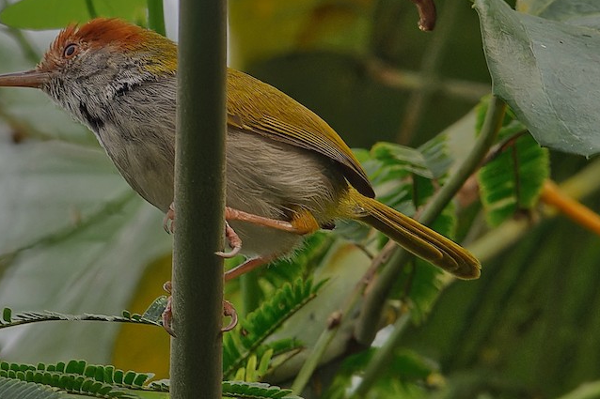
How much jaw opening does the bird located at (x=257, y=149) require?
roughly 3.8 centimeters

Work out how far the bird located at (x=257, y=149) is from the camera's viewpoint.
roughly 36.6 centimeters

